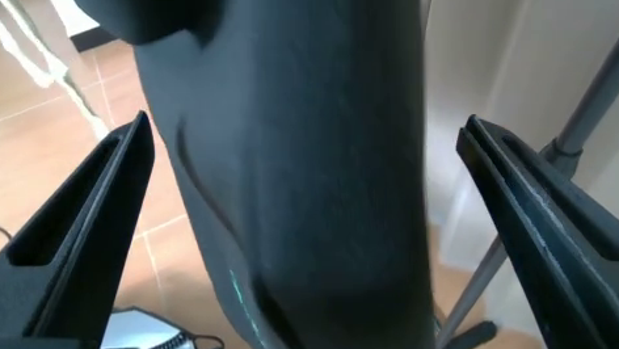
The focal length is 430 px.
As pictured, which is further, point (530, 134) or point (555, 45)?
point (530, 134)

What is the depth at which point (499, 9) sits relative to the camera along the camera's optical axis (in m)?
0.755

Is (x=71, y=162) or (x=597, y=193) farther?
(x=71, y=162)

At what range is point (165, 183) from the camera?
4.783ft

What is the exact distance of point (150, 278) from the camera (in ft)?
4.105

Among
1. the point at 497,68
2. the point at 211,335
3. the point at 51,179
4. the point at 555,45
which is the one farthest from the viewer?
the point at 51,179

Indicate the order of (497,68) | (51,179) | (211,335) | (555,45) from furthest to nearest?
1. (51,179)
2. (211,335)
3. (497,68)
4. (555,45)

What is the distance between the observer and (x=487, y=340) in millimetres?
1138

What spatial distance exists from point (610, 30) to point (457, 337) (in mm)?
818

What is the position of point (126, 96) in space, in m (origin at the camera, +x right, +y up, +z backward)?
(-0.787, 0.334, -1.734)

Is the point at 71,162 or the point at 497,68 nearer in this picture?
the point at 497,68

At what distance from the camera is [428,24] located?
868 millimetres

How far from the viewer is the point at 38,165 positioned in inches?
58.98

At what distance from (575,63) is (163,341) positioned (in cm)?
92.9

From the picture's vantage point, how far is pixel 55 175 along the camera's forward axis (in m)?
1.470

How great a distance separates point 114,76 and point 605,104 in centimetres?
189.3

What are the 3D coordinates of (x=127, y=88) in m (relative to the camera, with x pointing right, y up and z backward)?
(-0.796, 0.375, -1.764)

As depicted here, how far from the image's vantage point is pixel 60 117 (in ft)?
5.410

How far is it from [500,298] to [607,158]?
0.579 meters

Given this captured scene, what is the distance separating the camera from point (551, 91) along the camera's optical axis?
0.757m

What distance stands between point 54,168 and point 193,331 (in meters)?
0.841

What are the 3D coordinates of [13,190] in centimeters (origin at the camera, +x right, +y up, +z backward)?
(-106.7, -6.1, -142.8)

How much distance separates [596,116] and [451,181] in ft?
2.723
